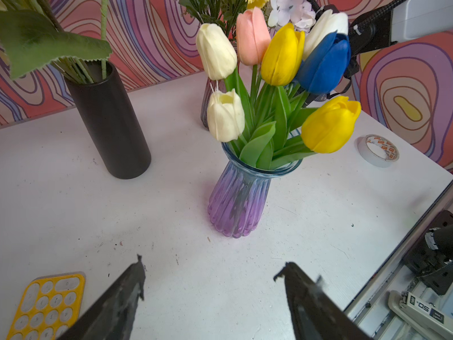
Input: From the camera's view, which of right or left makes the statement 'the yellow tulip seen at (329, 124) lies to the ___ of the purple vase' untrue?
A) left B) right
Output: A) left
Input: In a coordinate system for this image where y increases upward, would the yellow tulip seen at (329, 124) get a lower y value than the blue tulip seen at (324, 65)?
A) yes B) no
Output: A) yes
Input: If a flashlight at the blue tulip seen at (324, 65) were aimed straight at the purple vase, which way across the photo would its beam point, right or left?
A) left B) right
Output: A) left
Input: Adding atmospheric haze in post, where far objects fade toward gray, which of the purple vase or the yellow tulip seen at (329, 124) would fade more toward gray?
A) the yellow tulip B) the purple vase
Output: B) the purple vase
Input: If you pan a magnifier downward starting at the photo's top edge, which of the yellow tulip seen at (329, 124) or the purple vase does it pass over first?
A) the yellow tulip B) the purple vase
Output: A) the yellow tulip
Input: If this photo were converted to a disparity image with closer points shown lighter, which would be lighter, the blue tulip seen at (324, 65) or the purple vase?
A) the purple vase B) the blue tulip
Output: B) the blue tulip
